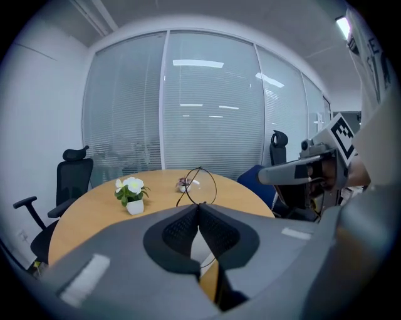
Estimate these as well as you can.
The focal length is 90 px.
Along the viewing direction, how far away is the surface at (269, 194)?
Depth: 551 millimeters.
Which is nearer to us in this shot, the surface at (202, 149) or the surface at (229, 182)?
The surface at (229, 182), I think.
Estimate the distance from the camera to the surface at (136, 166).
Looks like 867 millimeters.
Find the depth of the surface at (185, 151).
It's roughly 898 millimeters from the lens.
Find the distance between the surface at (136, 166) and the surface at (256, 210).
Roughly 1033 millimeters.
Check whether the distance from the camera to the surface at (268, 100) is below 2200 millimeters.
Yes
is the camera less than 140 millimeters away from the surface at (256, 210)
No
